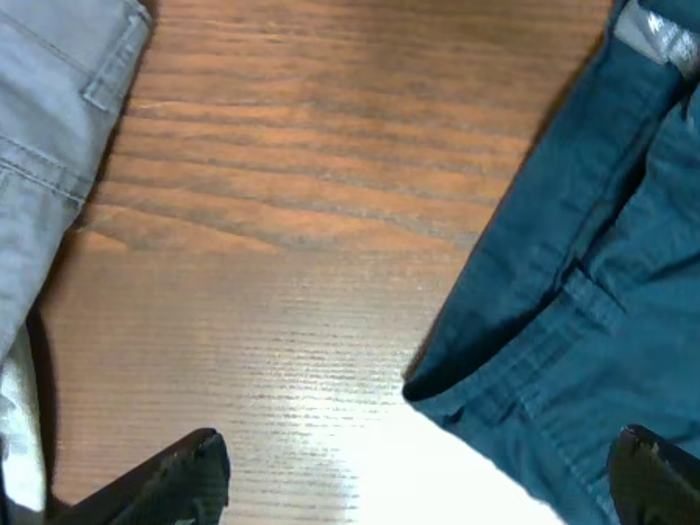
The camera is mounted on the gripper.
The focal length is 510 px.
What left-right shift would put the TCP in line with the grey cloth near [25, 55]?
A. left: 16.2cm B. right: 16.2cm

A

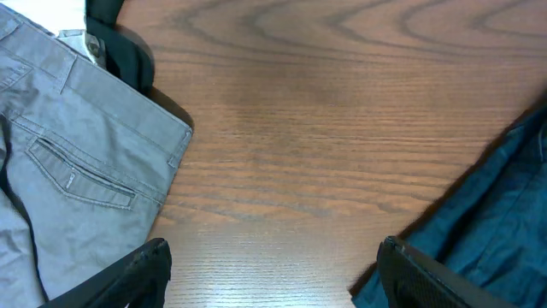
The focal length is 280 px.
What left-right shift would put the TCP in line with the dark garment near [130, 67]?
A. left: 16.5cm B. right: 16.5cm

A

